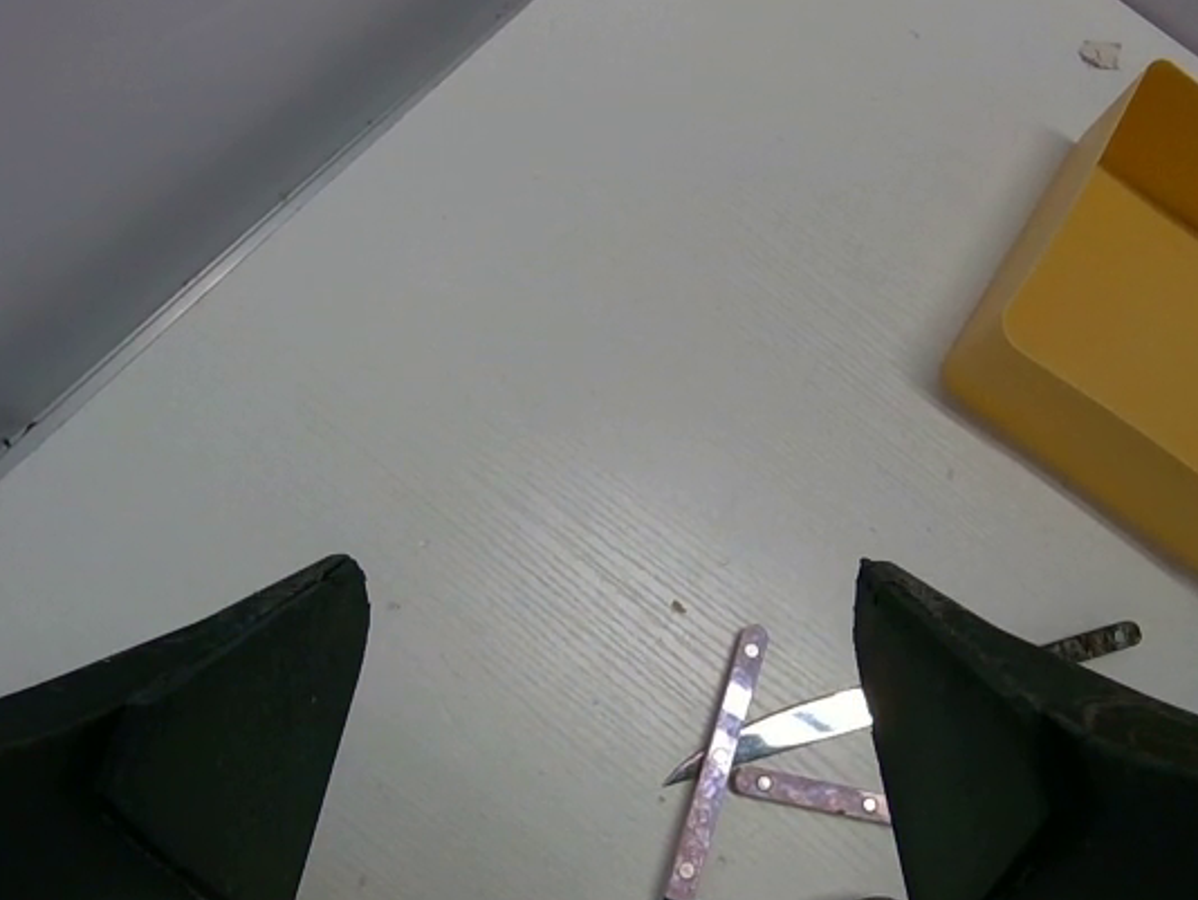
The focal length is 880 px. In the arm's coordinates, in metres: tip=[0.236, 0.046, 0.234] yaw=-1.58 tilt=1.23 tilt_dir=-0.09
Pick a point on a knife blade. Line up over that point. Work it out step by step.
Knife blade: pixel (842, 712)
Spot straight below the gripper: (508, 699)
Offset right in the picture ≈ 0.144 m
Offset up in the picture ≈ -0.004 m
Picture right, in the arm's axes = (cos(yaw), sin(yaw)) = (cos(-1.58), sin(-1.58)) = (-0.009, -1.000)
Picture up, in the arm's axes = (-sin(yaw), cos(yaw)) = (1.000, -0.009)
Move = offset right × picture right + offset up × picture up = 0.144 × (-0.009, -1.000) + (-0.004) × (1.000, -0.009) = (-0.005, -0.144) m
Target = tip + move = (0.236, 0.046) + (-0.005, -0.144) = (0.231, -0.098) m
Length of the move = √((-0.005)² + (-0.144)²) = 0.144 m
Lined up before moving (within 0.02 m)? 0.144 ≥ 0.02, so no
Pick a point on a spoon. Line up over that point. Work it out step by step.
Spoon: pixel (732, 708)
Spot straight below the gripper: (508, 699)
Offset right in the picture ≈ 0.094 m
Offset up in the picture ≈ -0.002 m
Picture right, in the arm's axes = (cos(yaw), sin(yaw)) = (cos(-1.58), sin(-1.58)) = (-0.009, -1.000)
Picture up, in the arm's axes = (-sin(yaw), cos(yaw)) = (1.000, -0.009)
Move = offset right × picture right + offset up × picture up = 0.094 × (-0.009, -1.000) + (-0.002) × (1.000, -0.009) = (-0.003, -0.094) m
Target = tip + move = (0.236, 0.046) + (-0.003, -0.094) = (0.233, -0.048) m
Length of the move = √((-0.003)² + (-0.094)²) = 0.094 m
Lined up before moving (within 0.02 m)? 0.094 ≥ 0.02, so no
